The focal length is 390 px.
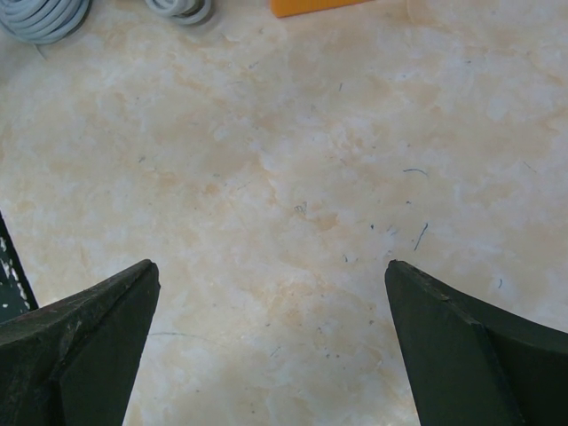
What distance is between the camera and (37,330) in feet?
0.260

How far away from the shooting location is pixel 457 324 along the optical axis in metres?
0.090

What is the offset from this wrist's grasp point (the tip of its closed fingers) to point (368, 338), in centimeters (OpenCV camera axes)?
(7.0, 7.7, 15.0)

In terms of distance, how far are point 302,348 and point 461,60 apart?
279 mm

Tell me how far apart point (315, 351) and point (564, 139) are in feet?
0.846

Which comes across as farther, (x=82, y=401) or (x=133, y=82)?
(x=133, y=82)

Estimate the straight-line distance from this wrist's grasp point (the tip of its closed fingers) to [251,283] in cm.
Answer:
18.7

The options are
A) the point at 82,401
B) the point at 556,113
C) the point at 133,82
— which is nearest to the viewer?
the point at 82,401

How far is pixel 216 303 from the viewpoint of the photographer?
333 millimetres

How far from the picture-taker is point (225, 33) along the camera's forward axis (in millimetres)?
395

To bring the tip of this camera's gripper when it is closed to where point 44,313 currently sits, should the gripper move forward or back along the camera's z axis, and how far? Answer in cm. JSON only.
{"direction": "back", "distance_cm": 5.6}

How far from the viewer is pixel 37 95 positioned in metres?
0.437

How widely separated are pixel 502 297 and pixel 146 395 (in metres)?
0.301

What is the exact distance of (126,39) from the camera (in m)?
0.424

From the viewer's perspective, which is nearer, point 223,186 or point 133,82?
point 223,186

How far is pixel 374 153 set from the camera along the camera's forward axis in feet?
1.085

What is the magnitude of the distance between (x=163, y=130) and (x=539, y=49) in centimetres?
34.5

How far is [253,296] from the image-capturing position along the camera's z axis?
1.073ft

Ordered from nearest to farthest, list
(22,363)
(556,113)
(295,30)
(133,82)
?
(22,363)
(556,113)
(295,30)
(133,82)

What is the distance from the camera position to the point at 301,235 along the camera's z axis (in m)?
0.329

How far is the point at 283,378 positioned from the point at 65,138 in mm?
336

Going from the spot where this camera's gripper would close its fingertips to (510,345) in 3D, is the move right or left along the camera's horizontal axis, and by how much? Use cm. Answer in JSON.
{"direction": "right", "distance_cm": 4.6}

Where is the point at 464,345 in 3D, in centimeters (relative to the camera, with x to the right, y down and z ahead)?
(4.1, 3.0, 8.7)

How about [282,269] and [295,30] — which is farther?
[295,30]

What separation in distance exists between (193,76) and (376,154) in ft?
0.666

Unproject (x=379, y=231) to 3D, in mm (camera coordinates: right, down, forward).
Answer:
(78, 15, 315)

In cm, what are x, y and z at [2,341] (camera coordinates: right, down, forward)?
(-5.4, 2.5, 7.2)
